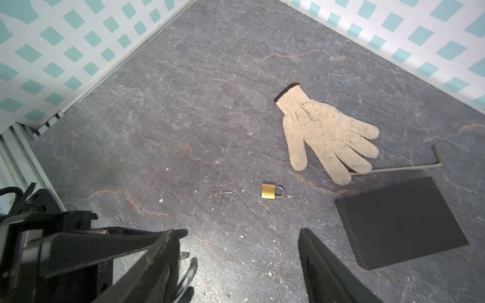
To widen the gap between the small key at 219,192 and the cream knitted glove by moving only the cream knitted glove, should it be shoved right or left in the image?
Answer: right
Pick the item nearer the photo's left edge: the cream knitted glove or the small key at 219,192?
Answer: the small key
